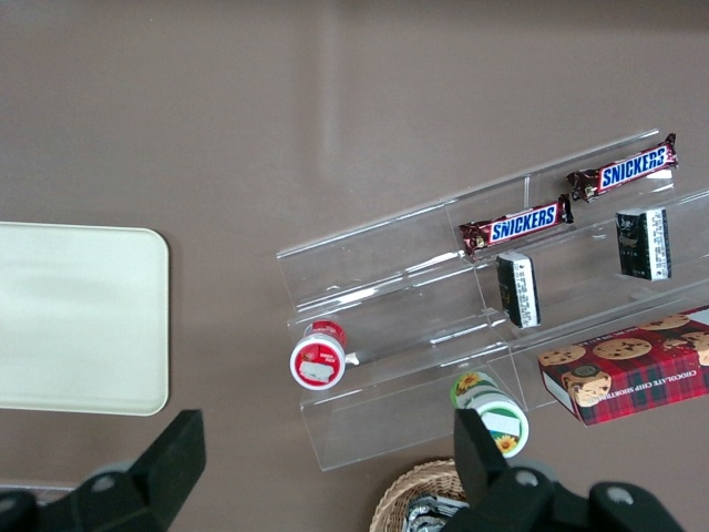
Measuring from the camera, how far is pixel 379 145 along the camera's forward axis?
1.874 ft

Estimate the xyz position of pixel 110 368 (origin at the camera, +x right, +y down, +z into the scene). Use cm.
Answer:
(-34.8, 14.7, 61.3)

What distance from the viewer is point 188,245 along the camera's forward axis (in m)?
0.591

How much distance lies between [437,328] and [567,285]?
181 millimetres

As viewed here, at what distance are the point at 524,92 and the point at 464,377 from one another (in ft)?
1.215

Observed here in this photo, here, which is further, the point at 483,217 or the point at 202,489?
the point at 202,489

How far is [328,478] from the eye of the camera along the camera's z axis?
0.616m

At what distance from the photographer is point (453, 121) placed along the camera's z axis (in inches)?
22.33

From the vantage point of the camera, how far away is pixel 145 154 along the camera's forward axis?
581mm

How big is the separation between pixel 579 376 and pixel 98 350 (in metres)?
0.599

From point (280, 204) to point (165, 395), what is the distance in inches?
12.13

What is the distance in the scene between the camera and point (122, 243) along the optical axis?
1.941 feet

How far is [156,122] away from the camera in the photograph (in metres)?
0.576

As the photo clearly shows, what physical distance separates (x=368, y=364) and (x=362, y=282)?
0.111m

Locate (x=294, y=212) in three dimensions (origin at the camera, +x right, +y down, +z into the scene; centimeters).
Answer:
(-8.9, -6.7, 58.1)

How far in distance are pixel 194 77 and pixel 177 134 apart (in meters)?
0.076

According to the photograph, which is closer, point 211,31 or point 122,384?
point 211,31

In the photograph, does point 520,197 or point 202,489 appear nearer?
point 520,197

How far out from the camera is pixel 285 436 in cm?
61.3

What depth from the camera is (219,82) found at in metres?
0.568

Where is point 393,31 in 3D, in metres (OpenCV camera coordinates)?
(0.041, -0.292, 0.558)
